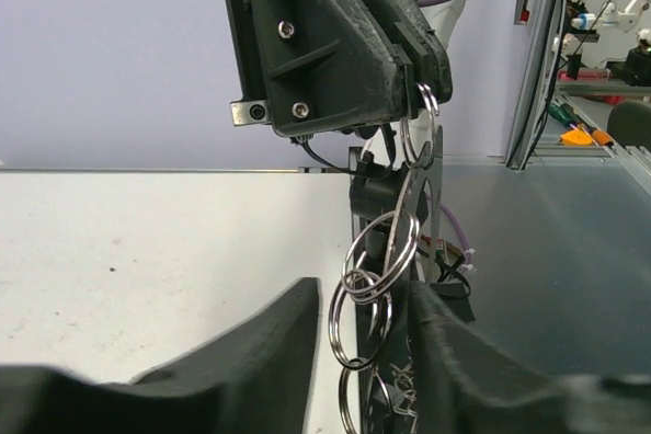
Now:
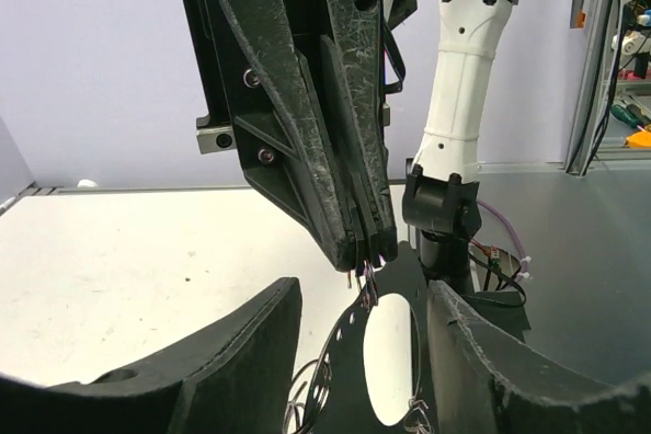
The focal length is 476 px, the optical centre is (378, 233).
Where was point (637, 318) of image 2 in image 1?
[574, 309]
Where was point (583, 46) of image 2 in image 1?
[526, 43]
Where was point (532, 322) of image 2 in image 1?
[476, 314]
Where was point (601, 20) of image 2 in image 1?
[544, 18]
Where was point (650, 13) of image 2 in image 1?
[583, 17]
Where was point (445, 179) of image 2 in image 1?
[396, 167]
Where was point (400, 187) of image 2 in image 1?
[346, 176]
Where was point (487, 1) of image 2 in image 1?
out of view
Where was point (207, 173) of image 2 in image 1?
[134, 154]
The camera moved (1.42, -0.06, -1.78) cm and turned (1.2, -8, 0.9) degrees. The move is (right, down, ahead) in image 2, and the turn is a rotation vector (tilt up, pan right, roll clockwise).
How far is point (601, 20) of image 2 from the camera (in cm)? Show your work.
In image 1: (544, 18)
Lens distortion: small
Without the rotation = (544, 18) rotated by (-1.2, 8, -0.9) degrees = (617, 14)
Disparity in x = 617 - 601 = 16 px
Pixels from centre = 617 - 378 = 239 px
Depth = (focal length * move right - pixels from centre * move ahead) / disparity = (476 * 1.42 - 239 * (-1.78)) / 16 = (675.92 - (-425.42)) / 16 = 1101.34 / 16 = 68.8 cm
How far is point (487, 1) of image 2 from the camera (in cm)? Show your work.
In image 1: out of view, so can't triangulate
Depth by eye ≈ 46.2 cm
